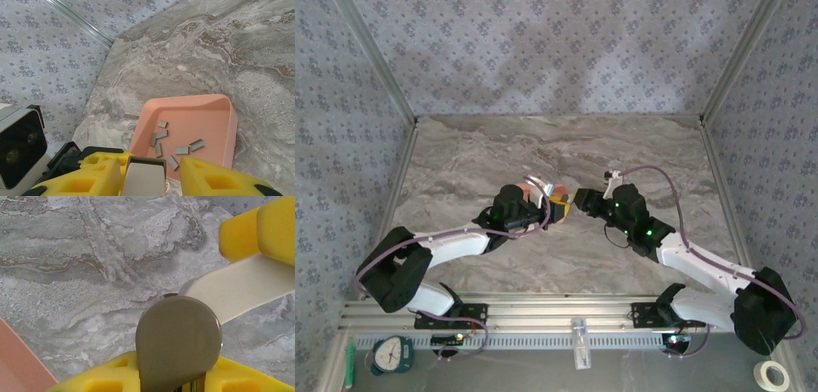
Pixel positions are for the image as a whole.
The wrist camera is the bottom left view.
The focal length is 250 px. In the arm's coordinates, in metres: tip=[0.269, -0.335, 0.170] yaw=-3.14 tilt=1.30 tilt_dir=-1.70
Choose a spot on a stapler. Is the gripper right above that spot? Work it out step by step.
Stapler: at (178, 334)
Spot straight below the gripper: (172, 368)
Offset right in the image ≈ -0.009 m (measured parallel to the ground, though from here the point appears right of the landing spot)
Offset up in the image ≈ -0.003 m
Image right, in the arm's axes = (cos(yaw), sin(yaw)) = (cos(-3.14), sin(-3.14)) = (-1.000, -0.002)
Image up, in the arm's axes = (-sin(yaw), cos(yaw)) = (0.002, -1.000)
Move = offset right × image right + offset up × image up = -0.009 × (-1.000, -0.002) + (-0.003) × (0.002, -1.000) = (0.009, 0.003) m
New position = tip + move = (0.269, -0.335) + (0.009, 0.003) = (0.278, -0.332) m
Distance to move = √(0.009² + 0.003²) = 0.009 m
Lined up (within 0.02 m)? 0.009 < 0.02, so yes
